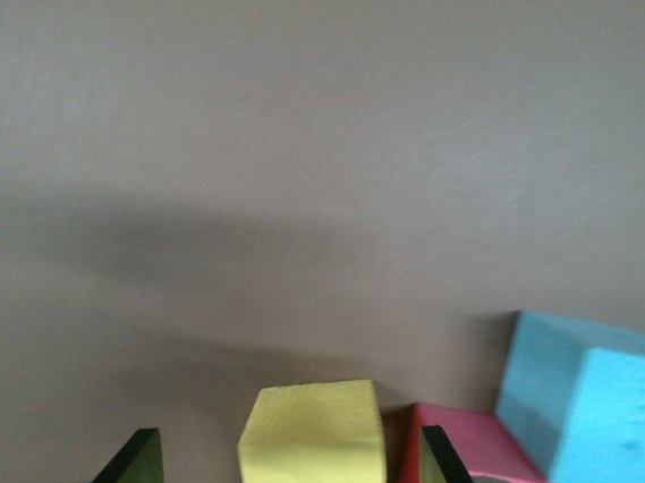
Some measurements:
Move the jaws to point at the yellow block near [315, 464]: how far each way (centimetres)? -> Right 0.9 centimeters, down 1.3 centimeters
